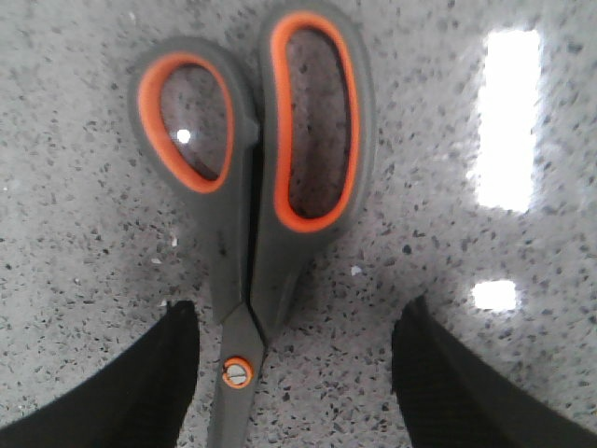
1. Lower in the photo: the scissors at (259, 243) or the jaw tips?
the jaw tips
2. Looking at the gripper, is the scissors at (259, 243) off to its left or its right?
left
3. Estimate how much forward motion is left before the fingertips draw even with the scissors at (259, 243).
1.3 inches
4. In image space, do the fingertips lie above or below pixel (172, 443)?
above
